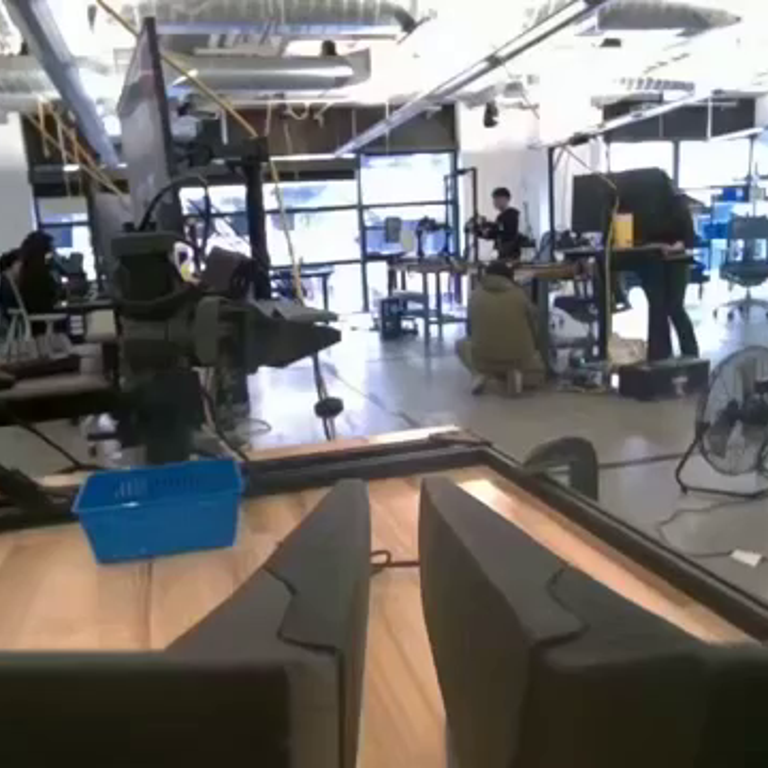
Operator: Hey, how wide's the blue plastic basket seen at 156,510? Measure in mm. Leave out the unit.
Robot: 138
